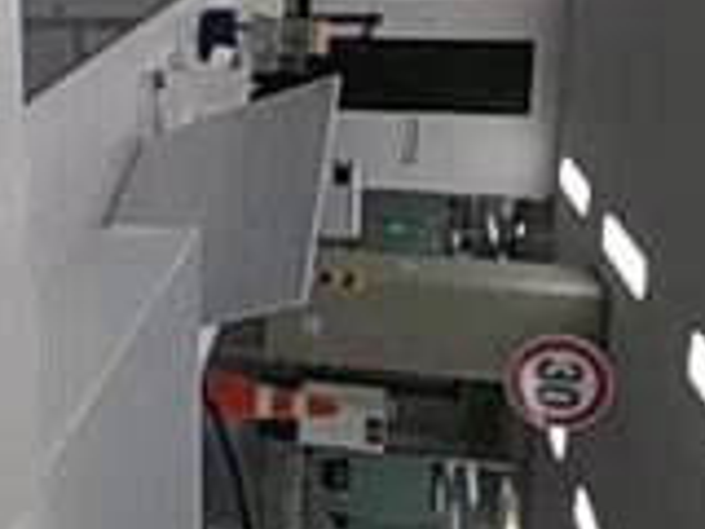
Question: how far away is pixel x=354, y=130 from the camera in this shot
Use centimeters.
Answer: 1103

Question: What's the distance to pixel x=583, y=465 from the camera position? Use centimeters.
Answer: 880

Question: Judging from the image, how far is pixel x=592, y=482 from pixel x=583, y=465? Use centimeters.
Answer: 37

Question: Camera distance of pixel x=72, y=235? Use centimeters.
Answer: 38

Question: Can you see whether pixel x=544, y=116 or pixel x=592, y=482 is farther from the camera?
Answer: pixel x=544, y=116

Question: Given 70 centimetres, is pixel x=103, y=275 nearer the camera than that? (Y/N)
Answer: Y

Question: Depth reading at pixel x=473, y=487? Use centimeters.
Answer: 1160

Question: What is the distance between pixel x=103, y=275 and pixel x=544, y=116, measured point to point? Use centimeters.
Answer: 1079

